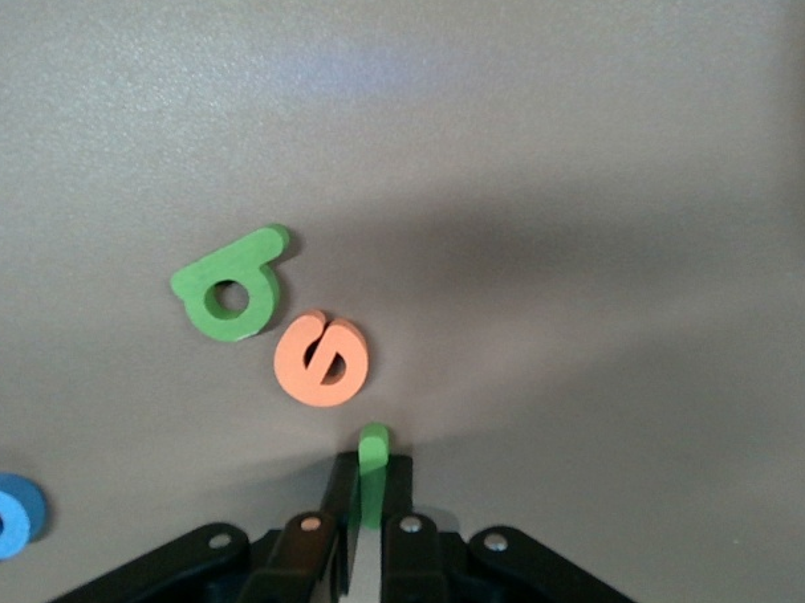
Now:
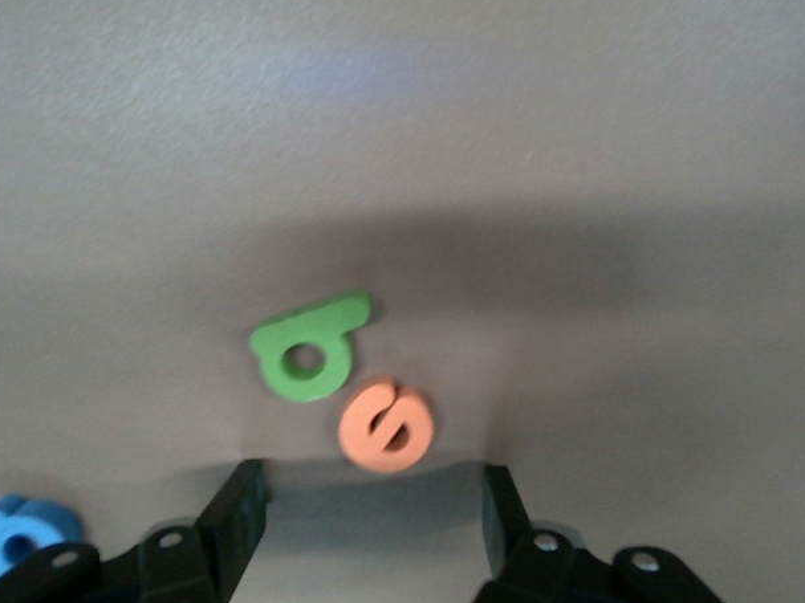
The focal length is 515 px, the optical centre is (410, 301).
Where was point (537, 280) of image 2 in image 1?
[452, 192]
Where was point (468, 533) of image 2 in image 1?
[426, 465]
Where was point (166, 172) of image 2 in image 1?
[71, 129]
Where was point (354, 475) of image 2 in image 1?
[301, 415]
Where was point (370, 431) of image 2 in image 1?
[305, 363]
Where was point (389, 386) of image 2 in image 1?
[320, 316]
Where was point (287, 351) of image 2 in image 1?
[210, 291]
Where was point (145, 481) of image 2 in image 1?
[98, 443]
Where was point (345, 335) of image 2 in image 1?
[264, 268]
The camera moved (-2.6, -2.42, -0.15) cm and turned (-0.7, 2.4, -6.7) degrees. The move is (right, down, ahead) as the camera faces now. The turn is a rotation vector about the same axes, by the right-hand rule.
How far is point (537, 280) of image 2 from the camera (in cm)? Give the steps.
Same point in image 1: (452, 192)
Lens distortion: small
With the camera's turn undone = (452, 192) rotated by (0.7, -2.4, 6.7) degrees = (443, 190)
Shift in x = 443 − 537 = -94 px
Pixels from centre = 443 − 410 = 33 px
Depth = (focal length × move right − pixels from centre × move ahead) ÷ shift = (515 × (-2.6) − 33 × (-0.15)) ÷ (-94) = (-1339 − (-4.95)) ÷ (-94) = -1334.05 ÷ (-94) = 14.2 cm
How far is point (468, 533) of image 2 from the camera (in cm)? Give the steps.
Same point in image 1: (426, 465)
Lens distortion: small
With the camera's turn undone = (426, 465) rotated by (0.7, -2.4, 6.7) degrees = (386, 458)
Shift in x = 386 − 468 = -82 px
Pixels from centre = 386 − 410 = -24 px
Depth = (focal length × move right − pixels from centre × move ahead) ÷ shift = (515 × (-2.6) − (-24) × (-0.15)) ÷ (-82) = (-1339 − 3.6) ÷ (-82) = -1342.6 ÷ (-82) = 16.4 cm
